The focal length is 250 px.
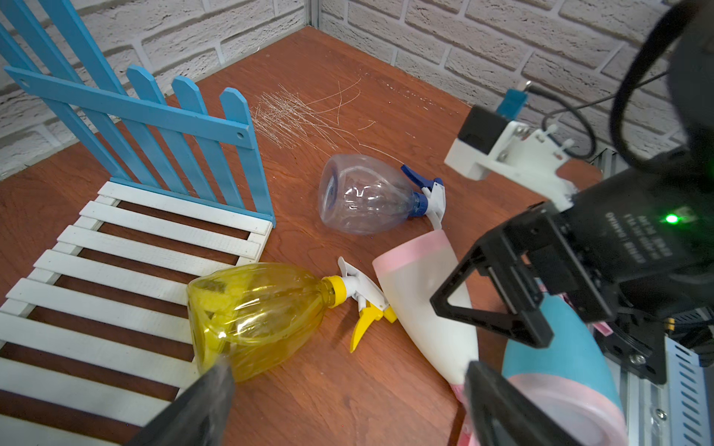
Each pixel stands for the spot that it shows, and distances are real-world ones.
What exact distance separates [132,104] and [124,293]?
0.181m

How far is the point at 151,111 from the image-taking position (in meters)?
0.217

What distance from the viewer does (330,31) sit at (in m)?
0.650

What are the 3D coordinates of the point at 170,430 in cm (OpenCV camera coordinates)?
(-4.4, 4.6, 6.1)

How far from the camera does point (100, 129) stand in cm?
25.4

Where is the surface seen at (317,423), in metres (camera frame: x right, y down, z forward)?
(-0.033, 0.172, 0.239)

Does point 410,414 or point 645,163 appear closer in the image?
point 645,163

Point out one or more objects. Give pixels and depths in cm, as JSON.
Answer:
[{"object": "yellow bottle", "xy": [255, 312], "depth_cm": 19.8}]

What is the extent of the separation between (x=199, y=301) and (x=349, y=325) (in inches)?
6.16

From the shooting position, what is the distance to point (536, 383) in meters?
0.207

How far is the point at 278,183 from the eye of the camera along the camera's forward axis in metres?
0.374

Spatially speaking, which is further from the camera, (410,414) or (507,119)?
(410,414)

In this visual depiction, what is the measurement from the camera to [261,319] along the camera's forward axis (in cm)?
19.7

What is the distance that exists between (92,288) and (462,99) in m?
0.707

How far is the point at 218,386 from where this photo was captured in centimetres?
8.0

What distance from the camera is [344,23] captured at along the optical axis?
61.8cm

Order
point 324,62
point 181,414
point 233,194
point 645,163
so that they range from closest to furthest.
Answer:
1. point 181,414
2. point 645,163
3. point 233,194
4. point 324,62

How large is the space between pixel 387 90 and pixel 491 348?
1.564ft
